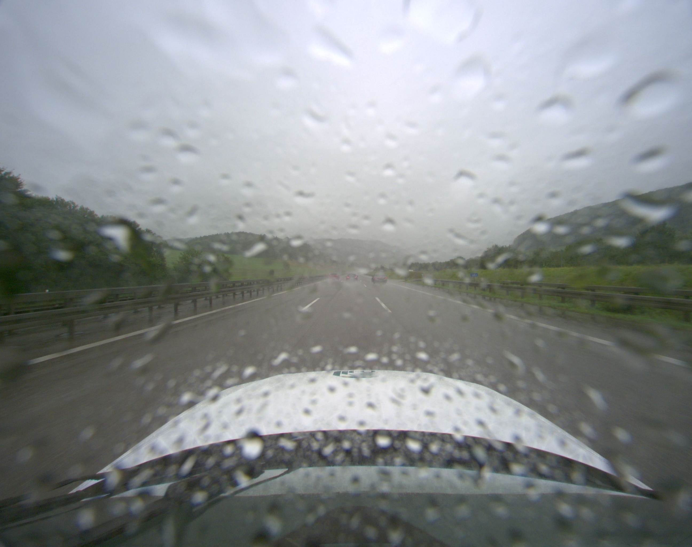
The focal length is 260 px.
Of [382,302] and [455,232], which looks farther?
[455,232]

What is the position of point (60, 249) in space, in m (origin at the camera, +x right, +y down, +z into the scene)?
(-30.42, -2.35, 27.16)

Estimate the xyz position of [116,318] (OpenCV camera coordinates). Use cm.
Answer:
(-740, 144, 815)

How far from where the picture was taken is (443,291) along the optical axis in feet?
64.9

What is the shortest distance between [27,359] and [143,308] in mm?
4041

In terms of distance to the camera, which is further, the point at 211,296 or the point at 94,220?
the point at 94,220

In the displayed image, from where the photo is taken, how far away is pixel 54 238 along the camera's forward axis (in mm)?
27688

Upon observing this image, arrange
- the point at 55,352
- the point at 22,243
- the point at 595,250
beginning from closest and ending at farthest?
the point at 55,352 < the point at 22,243 < the point at 595,250

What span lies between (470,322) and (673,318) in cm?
1194

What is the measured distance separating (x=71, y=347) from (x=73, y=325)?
6.49 feet

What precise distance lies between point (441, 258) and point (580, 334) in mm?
14056

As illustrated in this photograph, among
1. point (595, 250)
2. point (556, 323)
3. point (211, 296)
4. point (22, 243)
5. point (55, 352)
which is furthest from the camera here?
point (595, 250)

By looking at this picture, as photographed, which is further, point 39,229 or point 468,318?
point 39,229

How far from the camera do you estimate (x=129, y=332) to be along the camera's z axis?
22.9 feet

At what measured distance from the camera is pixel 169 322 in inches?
323

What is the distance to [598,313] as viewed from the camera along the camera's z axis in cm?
865

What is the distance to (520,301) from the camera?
1248cm

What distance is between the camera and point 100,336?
654cm

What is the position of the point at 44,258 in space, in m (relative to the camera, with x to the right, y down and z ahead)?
(-30.22, -1.29, 25.53)

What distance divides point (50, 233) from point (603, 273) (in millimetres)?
46298

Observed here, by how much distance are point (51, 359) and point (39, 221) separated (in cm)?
3189

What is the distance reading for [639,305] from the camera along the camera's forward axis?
325 inches

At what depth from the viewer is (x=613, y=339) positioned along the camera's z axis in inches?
220
